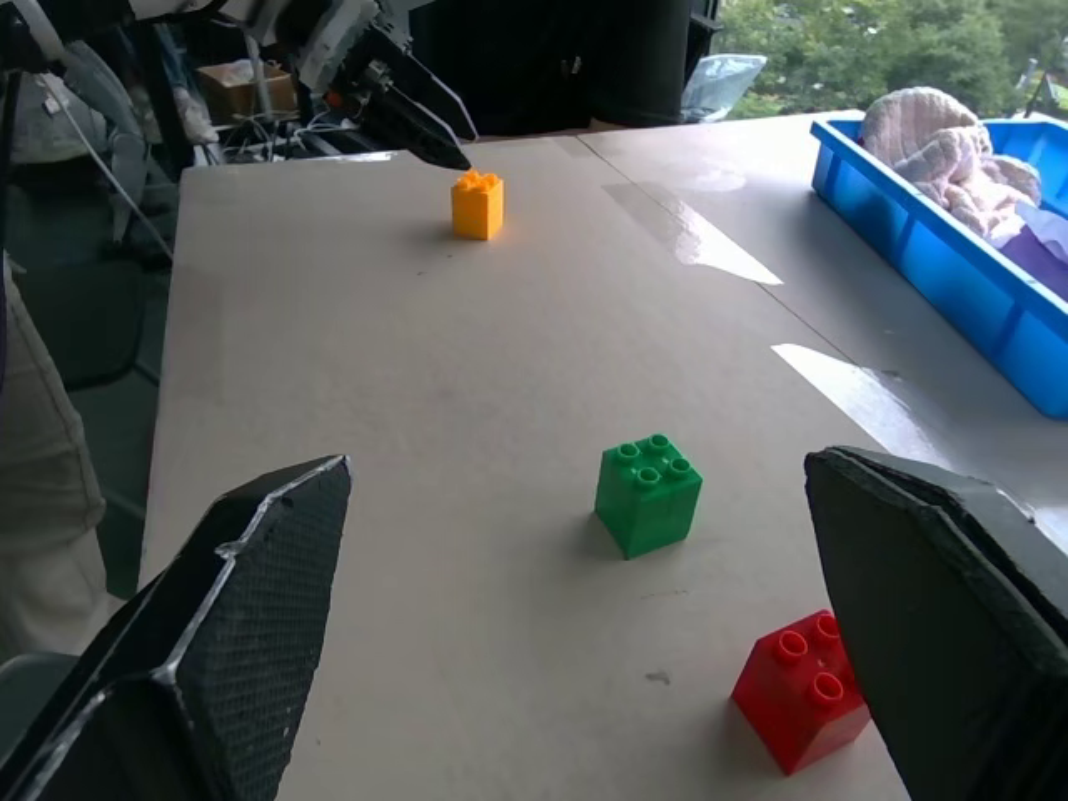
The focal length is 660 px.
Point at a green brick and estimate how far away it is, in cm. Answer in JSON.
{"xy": [651, 484], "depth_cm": 25.0}
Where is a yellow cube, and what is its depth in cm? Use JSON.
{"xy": [476, 192], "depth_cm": 46.3}
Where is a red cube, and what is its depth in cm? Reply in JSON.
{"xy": [795, 691], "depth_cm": 19.4}
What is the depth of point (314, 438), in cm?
31.9
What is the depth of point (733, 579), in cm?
26.1
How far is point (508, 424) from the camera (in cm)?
32.9
